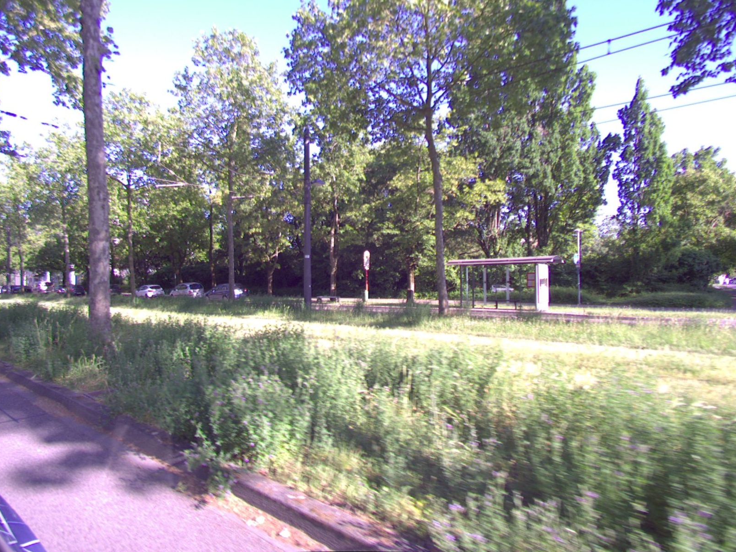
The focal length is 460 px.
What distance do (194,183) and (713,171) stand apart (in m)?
38.2

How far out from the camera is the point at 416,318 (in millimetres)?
13874

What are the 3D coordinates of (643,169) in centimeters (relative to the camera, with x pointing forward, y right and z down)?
(2964, 1750, -662)

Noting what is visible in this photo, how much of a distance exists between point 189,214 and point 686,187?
40.8m

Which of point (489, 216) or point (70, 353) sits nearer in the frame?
point (70, 353)

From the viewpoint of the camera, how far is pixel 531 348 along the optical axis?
8671 millimetres

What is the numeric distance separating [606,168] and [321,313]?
940 inches

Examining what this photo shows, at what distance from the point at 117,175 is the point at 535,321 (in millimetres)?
28643

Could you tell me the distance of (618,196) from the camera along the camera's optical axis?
32387 mm

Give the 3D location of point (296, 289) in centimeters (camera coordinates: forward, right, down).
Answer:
(4987, -785, 141)

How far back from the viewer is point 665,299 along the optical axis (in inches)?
1053

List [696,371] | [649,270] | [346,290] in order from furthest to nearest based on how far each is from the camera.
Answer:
1. [346,290]
2. [649,270]
3. [696,371]

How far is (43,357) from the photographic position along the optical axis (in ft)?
24.8

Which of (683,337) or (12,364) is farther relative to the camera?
(683,337)

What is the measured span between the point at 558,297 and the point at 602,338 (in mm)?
20455

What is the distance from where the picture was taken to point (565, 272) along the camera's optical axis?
3347cm

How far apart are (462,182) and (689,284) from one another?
688 inches

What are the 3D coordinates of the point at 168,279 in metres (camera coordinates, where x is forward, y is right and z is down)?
(62.72, -27.57, 0.47)

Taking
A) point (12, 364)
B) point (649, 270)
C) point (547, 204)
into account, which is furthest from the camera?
point (547, 204)

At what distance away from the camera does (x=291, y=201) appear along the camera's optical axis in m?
37.9

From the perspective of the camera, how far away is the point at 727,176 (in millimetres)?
40810

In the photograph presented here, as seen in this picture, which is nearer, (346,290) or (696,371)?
(696,371)

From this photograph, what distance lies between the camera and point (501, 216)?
32226mm
